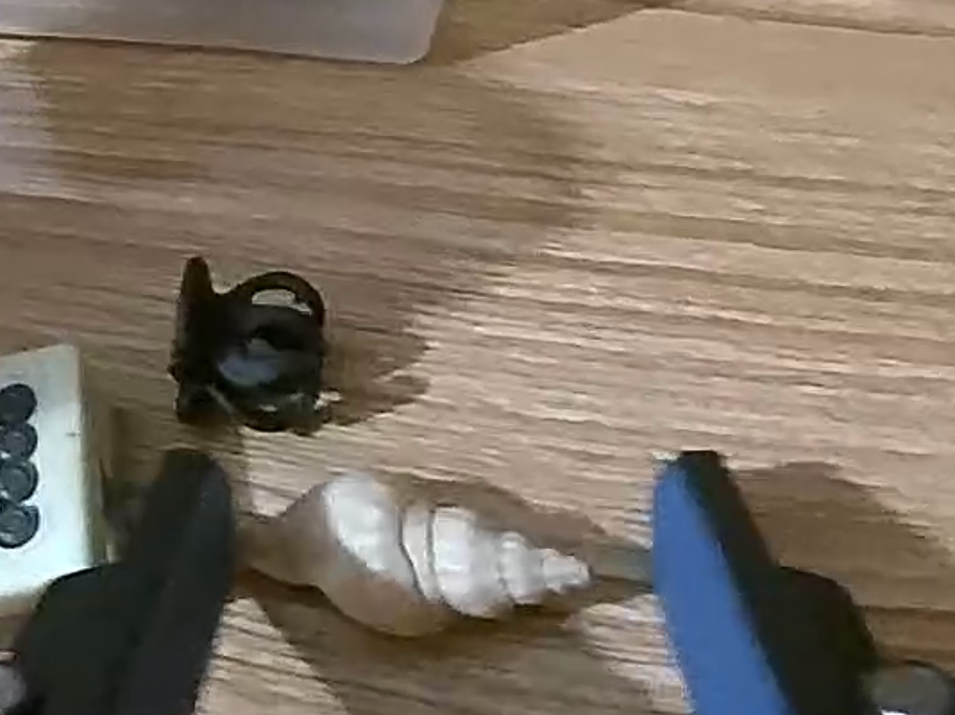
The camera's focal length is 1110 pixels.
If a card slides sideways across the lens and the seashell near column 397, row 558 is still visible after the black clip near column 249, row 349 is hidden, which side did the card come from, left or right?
Left
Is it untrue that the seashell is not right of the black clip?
Yes
